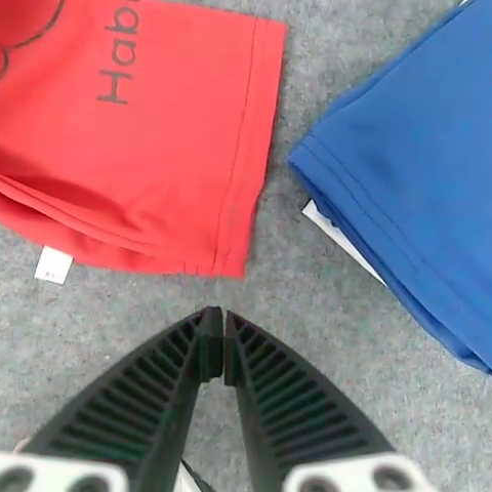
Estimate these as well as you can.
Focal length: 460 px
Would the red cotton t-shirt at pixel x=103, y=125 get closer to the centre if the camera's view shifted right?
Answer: No.
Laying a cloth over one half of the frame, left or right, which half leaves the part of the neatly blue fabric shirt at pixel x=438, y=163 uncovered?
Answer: Left.
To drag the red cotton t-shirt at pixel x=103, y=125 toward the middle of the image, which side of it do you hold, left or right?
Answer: Right.
